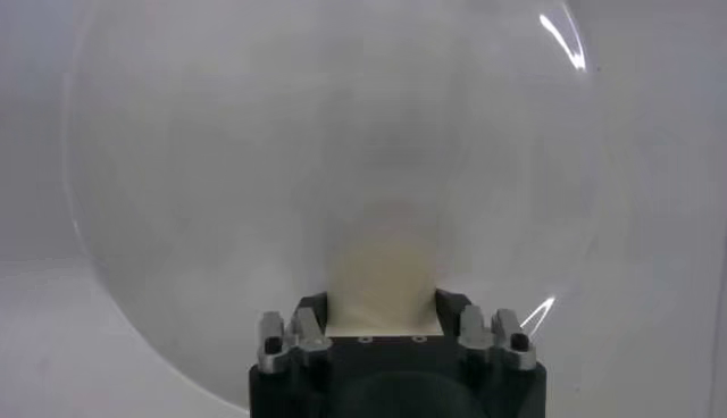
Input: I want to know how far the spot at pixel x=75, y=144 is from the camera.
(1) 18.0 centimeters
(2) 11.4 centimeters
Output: 1
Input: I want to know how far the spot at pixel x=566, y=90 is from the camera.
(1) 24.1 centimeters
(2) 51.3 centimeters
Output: 1
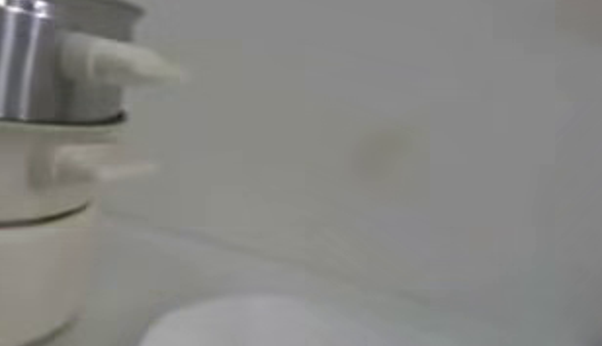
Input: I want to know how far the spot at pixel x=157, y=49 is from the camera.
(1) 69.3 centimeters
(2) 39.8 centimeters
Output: 1
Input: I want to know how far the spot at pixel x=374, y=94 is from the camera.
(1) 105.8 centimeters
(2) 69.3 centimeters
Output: 2
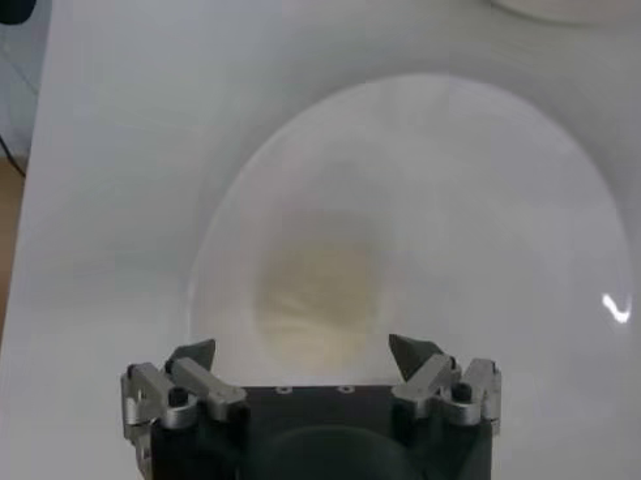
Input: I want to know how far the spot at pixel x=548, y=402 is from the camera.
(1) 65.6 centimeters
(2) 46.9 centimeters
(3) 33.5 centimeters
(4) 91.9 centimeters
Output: 3
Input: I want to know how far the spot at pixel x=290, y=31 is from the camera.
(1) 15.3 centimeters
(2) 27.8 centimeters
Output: 2
